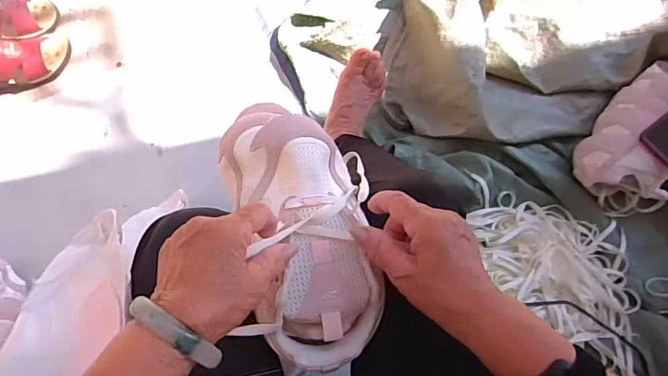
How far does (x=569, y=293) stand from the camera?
749 millimetres

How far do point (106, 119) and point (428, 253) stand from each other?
707mm

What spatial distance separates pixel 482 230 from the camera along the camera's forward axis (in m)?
0.764

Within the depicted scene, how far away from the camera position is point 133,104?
82.5 cm

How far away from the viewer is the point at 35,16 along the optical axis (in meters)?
0.826

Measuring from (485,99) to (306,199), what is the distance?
538mm

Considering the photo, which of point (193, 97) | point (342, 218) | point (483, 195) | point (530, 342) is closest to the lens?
point (530, 342)

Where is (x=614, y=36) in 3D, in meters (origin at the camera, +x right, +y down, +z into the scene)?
(0.498, -0.270, 0.859)

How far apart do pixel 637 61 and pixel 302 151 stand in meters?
0.715

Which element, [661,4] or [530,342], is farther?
[661,4]

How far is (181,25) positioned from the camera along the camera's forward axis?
2.890 feet

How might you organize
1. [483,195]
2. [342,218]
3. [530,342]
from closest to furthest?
1. [530,342]
2. [342,218]
3. [483,195]

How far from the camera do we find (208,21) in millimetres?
887

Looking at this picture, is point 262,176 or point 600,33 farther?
point 600,33

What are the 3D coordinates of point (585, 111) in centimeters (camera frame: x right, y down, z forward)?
(44.7, -13.6, 85.3)

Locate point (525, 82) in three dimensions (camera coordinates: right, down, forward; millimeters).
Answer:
(337, -187, 840)

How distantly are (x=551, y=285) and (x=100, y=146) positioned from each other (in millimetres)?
796

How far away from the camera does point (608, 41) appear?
0.859m

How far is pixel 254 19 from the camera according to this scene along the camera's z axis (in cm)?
88.9

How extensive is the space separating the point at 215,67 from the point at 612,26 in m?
0.733

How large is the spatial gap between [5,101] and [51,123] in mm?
104

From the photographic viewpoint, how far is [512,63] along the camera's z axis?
2.727ft

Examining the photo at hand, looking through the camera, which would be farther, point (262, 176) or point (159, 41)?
point (159, 41)
